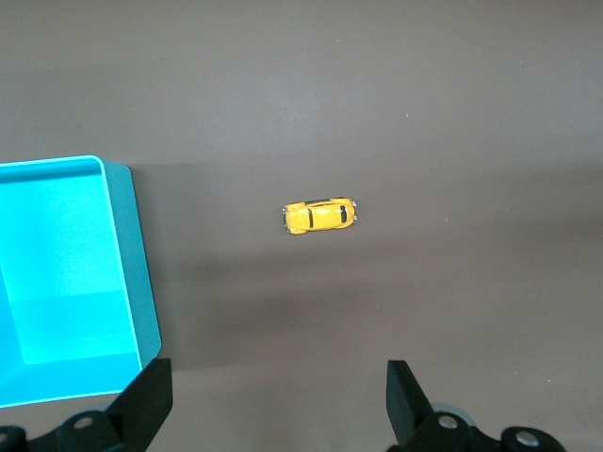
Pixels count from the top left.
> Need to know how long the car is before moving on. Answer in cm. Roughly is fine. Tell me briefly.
About 11 centimetres, I think.
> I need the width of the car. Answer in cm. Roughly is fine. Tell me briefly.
Around 5 centimetres, I'd say.
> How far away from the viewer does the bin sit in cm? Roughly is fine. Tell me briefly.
The camera is 52 centimetres from the bin.
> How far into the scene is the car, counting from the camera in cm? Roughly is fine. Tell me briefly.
The car sits about 54 centimetres away.
